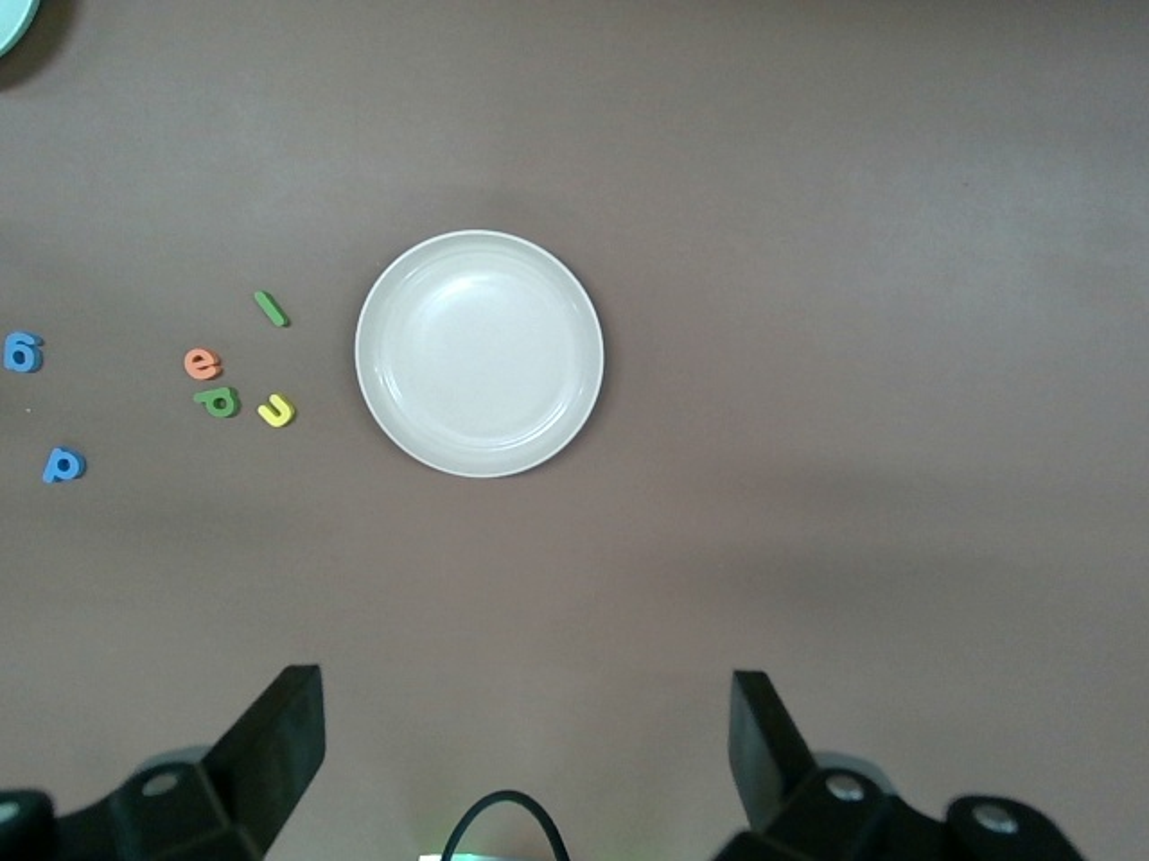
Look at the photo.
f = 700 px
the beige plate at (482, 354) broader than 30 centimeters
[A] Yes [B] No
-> [B]
